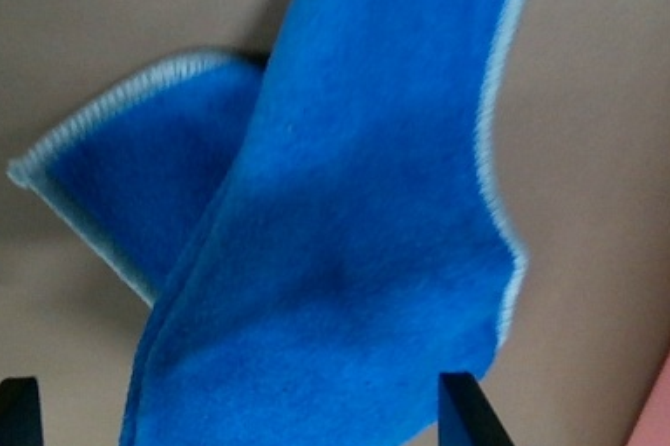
distance from camera to the cloth at (335, 258) - 18.1 cm
TCP line-up move for the cloth at (335, 258) - Right: 2.4 cm / up: 2.5 cm
